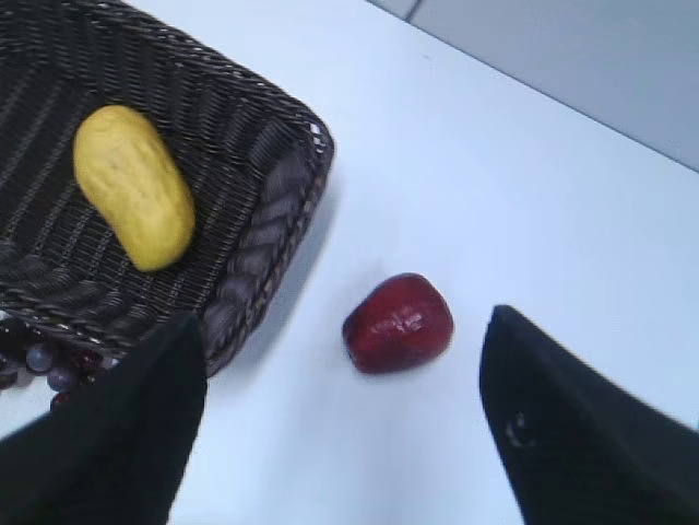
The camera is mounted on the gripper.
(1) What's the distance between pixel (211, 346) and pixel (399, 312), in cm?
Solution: 13.3cm.
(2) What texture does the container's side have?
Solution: A woven, wicker-like texture.
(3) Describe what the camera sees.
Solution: A dark woven basket sits on a white surface with a yellow, oblong fruit-like item inside it. A shiny dark red item lies on the surface to the right, and some small dark round items are partly hidden beside the basket at the left. Two black gripper fingers reach in from the bottom of the view.
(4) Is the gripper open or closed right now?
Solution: It's open.
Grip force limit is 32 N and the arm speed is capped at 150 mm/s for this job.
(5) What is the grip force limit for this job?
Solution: 32 N
